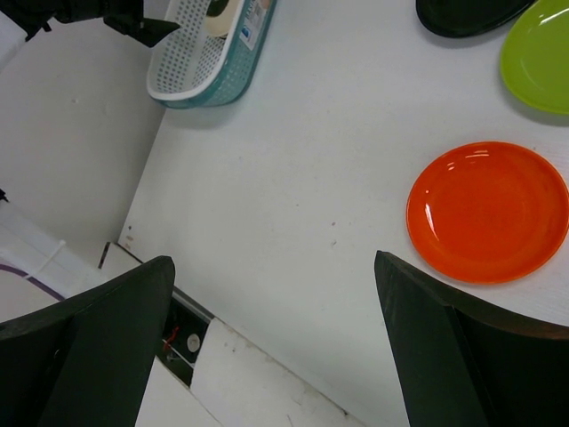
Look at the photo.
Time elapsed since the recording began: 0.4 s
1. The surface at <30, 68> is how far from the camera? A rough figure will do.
63 cm
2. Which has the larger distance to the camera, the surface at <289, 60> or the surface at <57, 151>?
the surface at <57, 151>
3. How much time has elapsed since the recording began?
0.4 s
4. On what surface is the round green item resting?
On the white tabletop.
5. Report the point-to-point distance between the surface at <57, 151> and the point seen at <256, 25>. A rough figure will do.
47 cm
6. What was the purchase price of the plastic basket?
The price of the basket cannot be determined from the photo.
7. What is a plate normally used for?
A plate is normally used for holding or serving food.
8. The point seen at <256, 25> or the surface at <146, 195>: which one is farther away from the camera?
the surface at <146, 195>
